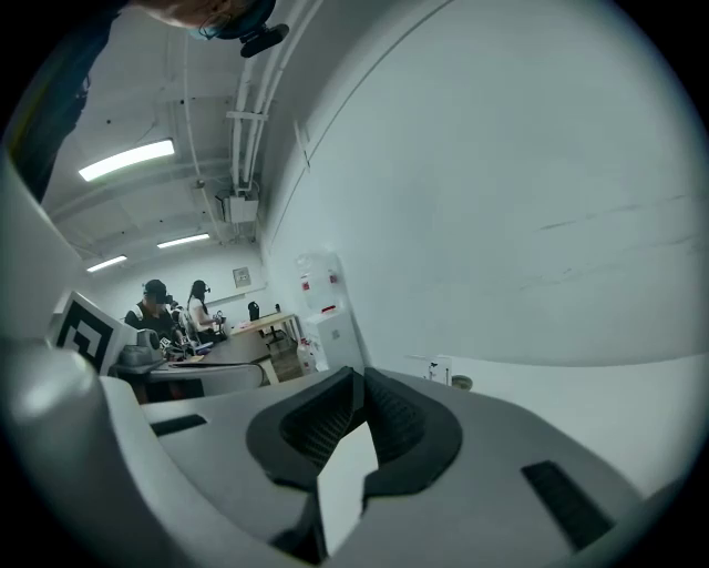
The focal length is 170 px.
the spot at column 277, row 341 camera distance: 4.2 meters
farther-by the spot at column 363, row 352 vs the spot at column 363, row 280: 0.2 meters
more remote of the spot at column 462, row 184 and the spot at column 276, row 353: the spot at column 276, row 353
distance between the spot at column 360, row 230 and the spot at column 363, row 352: 0.9 meters
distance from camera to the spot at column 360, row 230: 0.9 meters
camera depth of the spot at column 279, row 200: 2.1 meters
